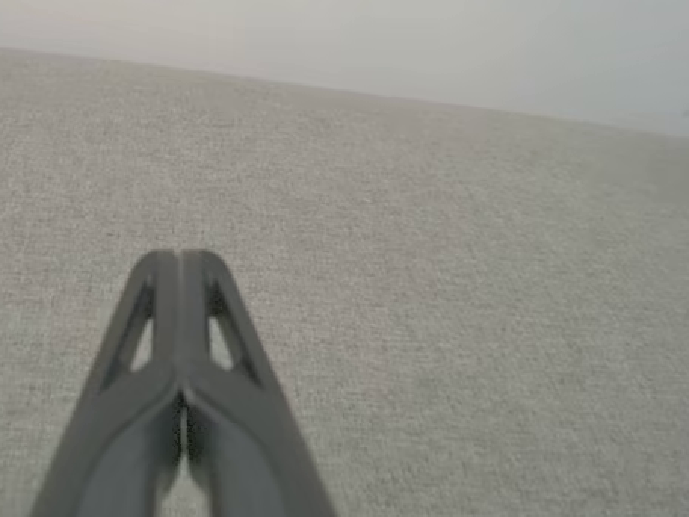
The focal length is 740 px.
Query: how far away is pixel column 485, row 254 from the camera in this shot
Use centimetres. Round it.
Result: 35 cm.
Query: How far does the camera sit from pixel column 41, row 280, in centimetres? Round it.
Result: 27 cm.
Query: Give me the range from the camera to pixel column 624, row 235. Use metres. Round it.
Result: 0.40 m.
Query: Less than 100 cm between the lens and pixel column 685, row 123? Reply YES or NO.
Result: YES.
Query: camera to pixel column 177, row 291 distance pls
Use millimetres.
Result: 92 mm.
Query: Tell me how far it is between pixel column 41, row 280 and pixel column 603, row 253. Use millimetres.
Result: 257 mm.
